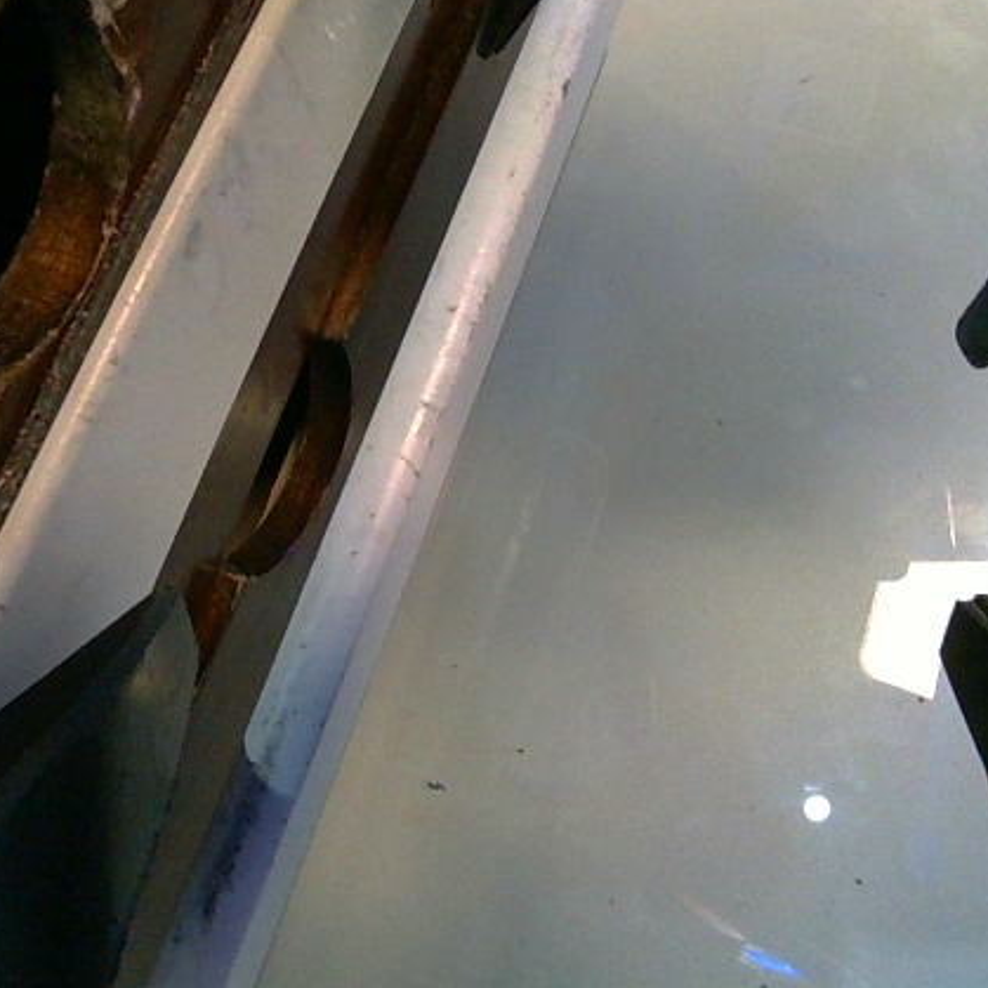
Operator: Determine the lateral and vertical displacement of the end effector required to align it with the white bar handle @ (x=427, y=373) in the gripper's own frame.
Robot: 1.5 centimetres left, 2.2 centimetres up
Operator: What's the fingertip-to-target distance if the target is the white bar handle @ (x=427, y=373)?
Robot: 2.9 centimetres
